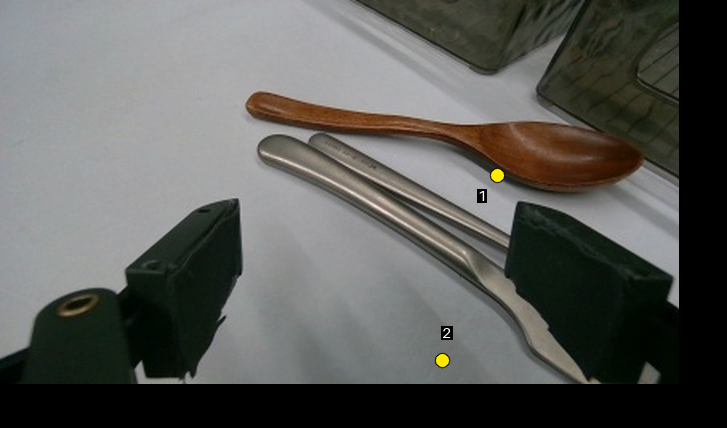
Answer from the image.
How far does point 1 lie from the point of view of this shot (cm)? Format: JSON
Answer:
{"estimate_cm": 16.2}
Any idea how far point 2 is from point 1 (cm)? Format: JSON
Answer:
{"estimate_cm": 8.9}
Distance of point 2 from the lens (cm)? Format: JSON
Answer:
{"estimate_cm": 11.4}
